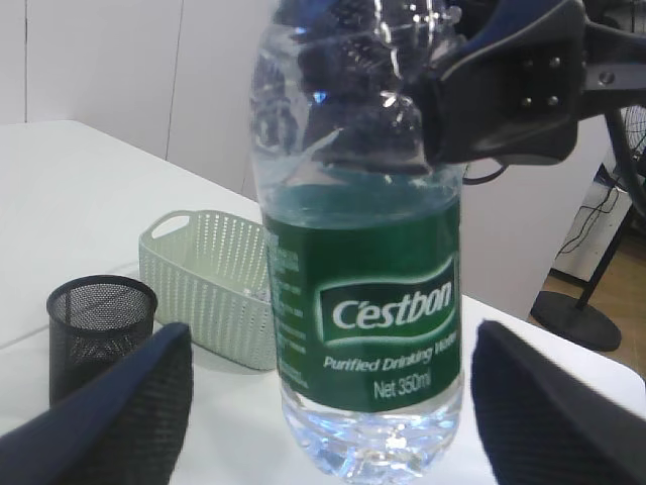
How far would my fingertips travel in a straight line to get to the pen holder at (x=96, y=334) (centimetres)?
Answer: 31.4 centimetres in a straight line.
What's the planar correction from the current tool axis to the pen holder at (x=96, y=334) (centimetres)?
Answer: It's 17.5 centimetres to the left and 13.9 centimetres down.
